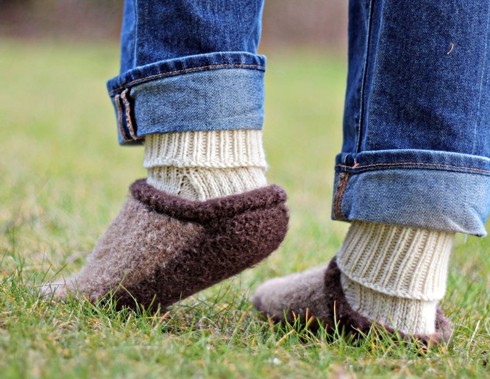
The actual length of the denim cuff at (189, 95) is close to 0.135 m.
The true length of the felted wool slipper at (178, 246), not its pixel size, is 0.239 m.
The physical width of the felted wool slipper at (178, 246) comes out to 0.116 m.
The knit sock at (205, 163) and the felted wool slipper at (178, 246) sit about 0.082 m from each other.
